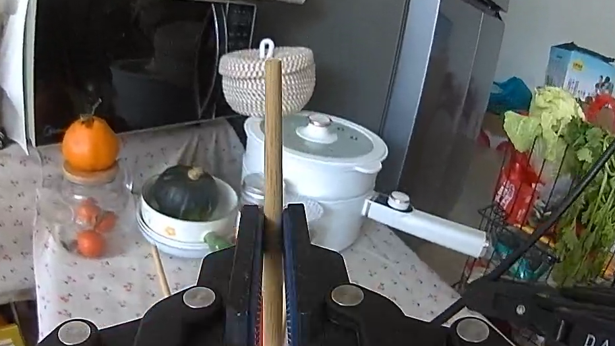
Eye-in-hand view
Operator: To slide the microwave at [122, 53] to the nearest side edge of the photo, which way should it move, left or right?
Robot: left
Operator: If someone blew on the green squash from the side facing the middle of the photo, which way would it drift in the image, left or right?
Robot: left
